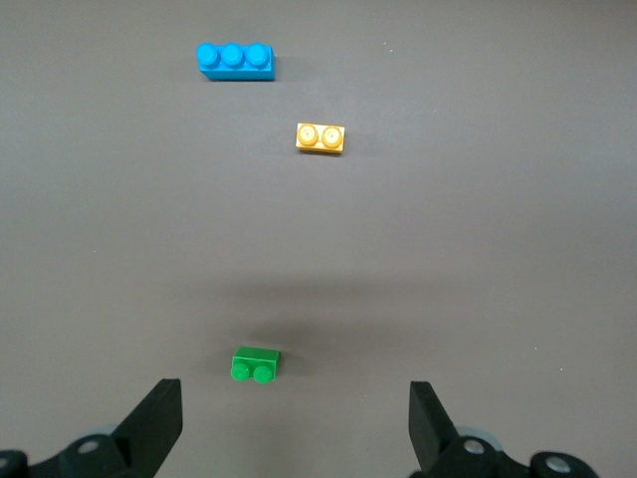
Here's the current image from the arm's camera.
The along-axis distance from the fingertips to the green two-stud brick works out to 370 mm.
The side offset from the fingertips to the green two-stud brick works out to 83 mm to the left.
